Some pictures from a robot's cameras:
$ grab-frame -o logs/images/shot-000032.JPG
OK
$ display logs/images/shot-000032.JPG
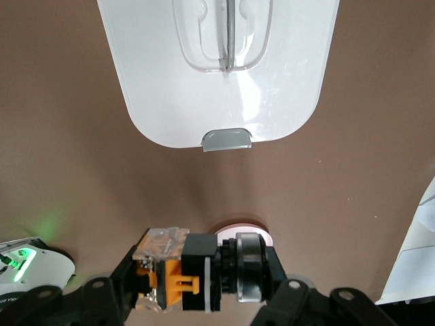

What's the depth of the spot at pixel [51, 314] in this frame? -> 0.099 m.
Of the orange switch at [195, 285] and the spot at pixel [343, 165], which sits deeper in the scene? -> The spot at pixel [343, 165].
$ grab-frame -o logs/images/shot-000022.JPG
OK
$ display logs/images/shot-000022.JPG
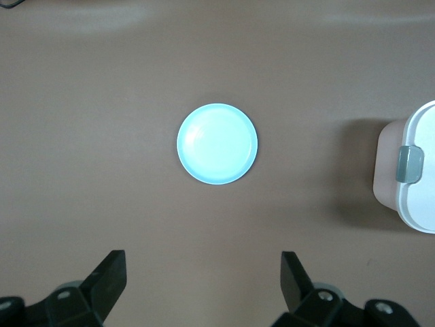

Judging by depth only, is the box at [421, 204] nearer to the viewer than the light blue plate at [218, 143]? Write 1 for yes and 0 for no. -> 1
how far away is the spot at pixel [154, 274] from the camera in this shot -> 0.650 m.
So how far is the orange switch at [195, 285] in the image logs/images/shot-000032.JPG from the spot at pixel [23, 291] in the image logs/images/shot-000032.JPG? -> 0.731 m.
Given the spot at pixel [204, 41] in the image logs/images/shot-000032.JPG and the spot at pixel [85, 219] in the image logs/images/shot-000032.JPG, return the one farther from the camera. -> The spot at pixel [85, 219] in the image logs/images/shot-000032.JPG.
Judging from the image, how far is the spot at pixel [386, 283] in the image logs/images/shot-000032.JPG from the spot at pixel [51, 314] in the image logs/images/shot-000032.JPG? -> 1.179 m.
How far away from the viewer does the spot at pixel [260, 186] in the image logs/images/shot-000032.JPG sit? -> 0.611 m.
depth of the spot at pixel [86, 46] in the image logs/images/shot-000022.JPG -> 0.626 m.
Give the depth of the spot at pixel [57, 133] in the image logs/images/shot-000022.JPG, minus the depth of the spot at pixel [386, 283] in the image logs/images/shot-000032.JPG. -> -0.335 m.
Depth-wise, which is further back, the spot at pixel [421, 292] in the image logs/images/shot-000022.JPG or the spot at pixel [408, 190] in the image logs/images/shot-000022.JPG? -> The spot at pixel [421, 292] in the image logs/images/shot-000022.JPG.
